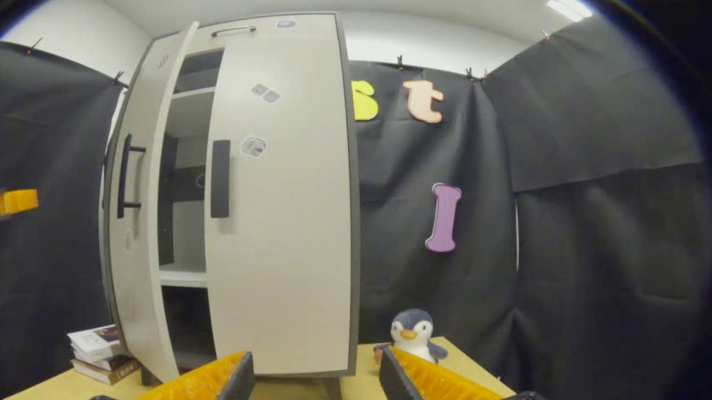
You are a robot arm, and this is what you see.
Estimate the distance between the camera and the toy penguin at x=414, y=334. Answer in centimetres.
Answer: 59.0 cm
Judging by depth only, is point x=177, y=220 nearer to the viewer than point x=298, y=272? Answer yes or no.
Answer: No
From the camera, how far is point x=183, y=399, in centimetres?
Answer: 6.2 cm
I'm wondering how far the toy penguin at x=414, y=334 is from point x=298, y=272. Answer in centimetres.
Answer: 37.5 cm
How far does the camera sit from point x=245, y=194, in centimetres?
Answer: 43.5 cm
